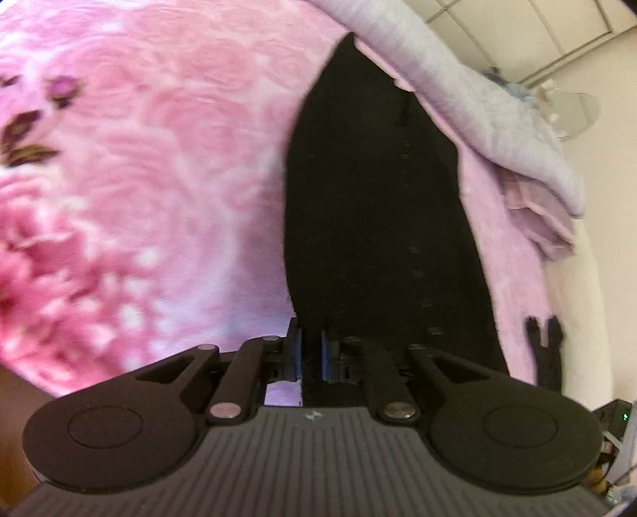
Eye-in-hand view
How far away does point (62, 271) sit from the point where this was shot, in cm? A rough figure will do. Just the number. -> 13
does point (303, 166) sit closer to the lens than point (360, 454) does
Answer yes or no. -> no
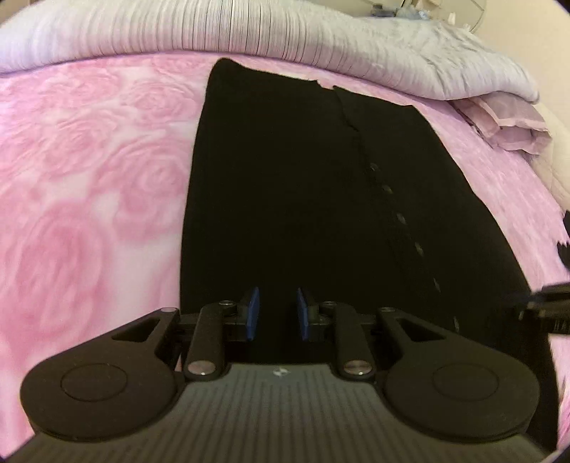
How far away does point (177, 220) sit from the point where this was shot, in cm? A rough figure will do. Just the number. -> 20
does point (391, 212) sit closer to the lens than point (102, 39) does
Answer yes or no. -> yes
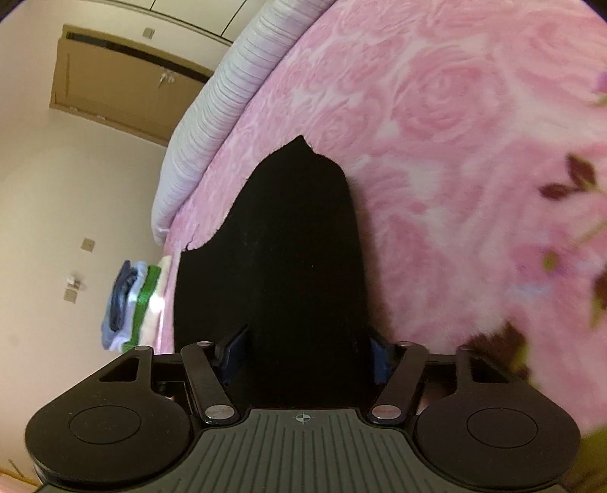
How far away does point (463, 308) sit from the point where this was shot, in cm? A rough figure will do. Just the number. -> 12
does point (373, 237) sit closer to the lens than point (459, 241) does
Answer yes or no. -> no
